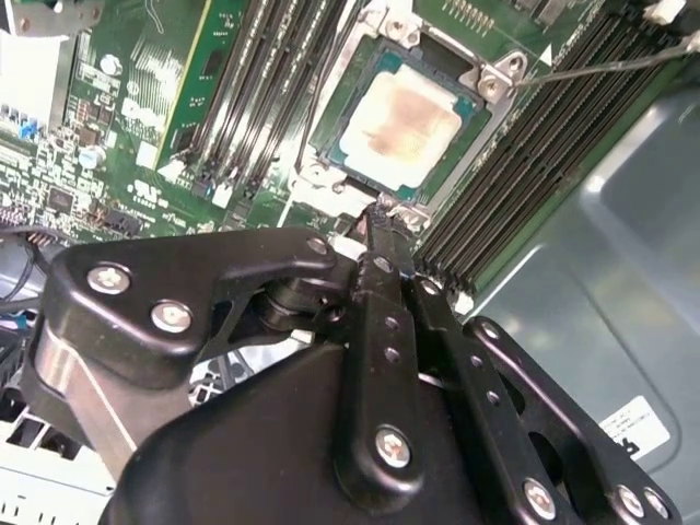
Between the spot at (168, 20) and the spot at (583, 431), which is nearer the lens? spot at (583, 431)
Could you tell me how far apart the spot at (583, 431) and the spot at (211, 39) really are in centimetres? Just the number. 16.5
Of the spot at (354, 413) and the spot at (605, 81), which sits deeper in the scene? spot at (605, 81)
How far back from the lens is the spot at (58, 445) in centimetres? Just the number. 21.9
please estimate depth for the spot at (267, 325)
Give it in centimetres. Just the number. 10.8
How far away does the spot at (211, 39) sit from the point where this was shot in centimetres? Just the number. 15.4
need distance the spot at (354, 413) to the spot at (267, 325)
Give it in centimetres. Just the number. 4.8
